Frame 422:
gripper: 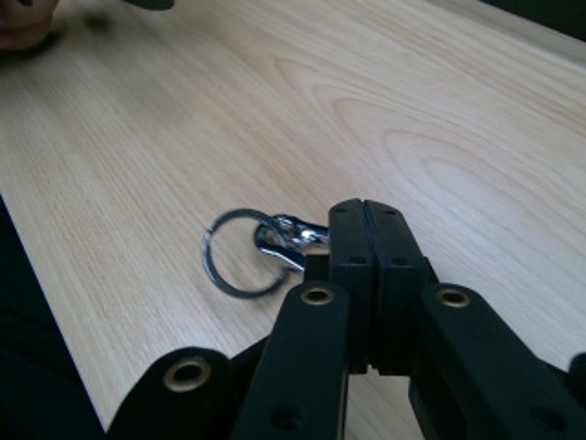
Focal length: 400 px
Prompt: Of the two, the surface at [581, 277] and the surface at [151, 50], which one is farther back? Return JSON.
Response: {"answer": "surface at [151, 50]"}

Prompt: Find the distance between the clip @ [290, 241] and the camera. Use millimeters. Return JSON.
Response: {"answer_mm": 123}

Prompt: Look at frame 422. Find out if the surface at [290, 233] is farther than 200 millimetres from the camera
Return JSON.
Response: {"answer": false}

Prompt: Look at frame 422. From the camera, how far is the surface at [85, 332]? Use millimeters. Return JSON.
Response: {"answer_mm": 142}

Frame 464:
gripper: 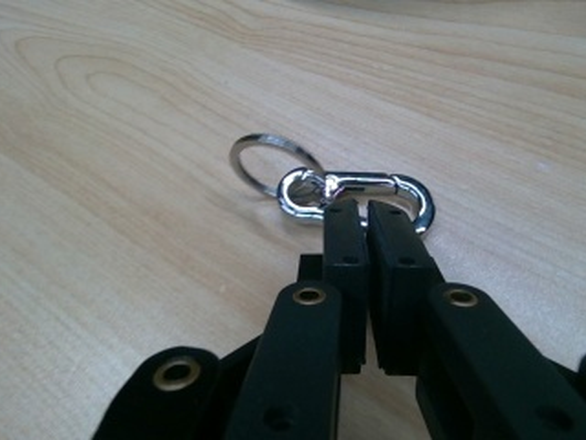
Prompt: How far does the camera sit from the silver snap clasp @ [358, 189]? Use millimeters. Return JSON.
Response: {"answer_mm": 111}

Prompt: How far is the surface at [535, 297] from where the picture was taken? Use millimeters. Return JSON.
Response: {"answer_mm": 103}

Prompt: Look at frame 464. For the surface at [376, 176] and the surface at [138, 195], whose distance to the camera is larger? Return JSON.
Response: {"answer": "surface at [138, 195]"}

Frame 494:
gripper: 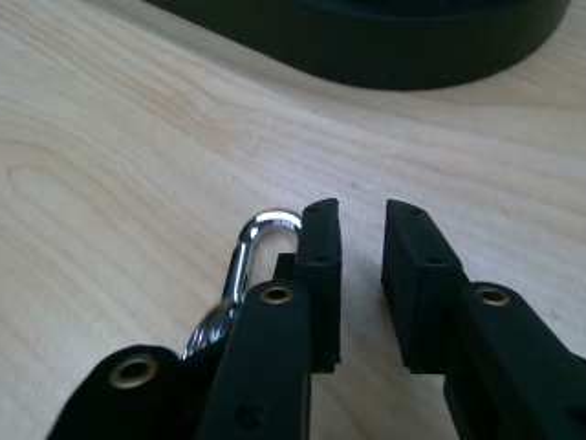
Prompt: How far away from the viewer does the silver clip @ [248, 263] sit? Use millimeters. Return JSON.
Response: {"answer_mm": 118}

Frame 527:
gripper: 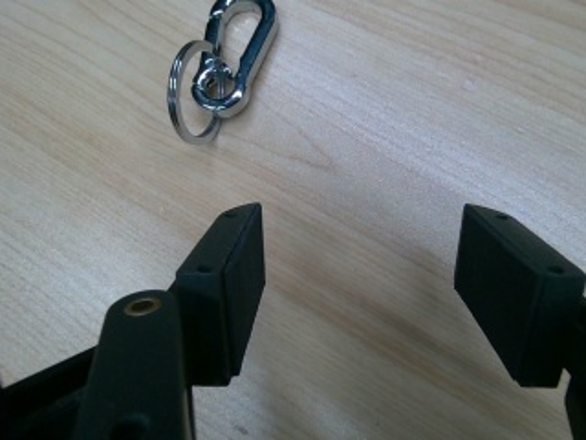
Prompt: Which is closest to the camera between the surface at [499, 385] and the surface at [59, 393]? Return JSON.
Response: {"answer": "surface at [59, 393]"}

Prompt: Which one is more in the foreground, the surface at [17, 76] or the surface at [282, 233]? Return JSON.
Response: {"answer": "surface at [282, 233]"}

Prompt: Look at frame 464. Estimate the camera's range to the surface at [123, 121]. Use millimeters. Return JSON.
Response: {"answer_mm": 161}

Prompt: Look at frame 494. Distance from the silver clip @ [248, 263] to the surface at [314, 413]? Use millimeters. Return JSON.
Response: {"answer_mm": 44}

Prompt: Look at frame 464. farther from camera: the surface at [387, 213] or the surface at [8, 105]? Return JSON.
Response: {"answer": "surface at [8, 105]"}

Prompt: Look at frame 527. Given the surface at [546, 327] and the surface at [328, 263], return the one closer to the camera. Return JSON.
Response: {"answer": "surface at [546, 327]"}

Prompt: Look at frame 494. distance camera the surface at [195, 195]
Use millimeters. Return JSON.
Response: {"answer_mm": 134}

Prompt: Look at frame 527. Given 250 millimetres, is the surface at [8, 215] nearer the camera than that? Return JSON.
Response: {"answer": true}

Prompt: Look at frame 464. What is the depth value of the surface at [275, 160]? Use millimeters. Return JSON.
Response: {"answer_mm": 140}

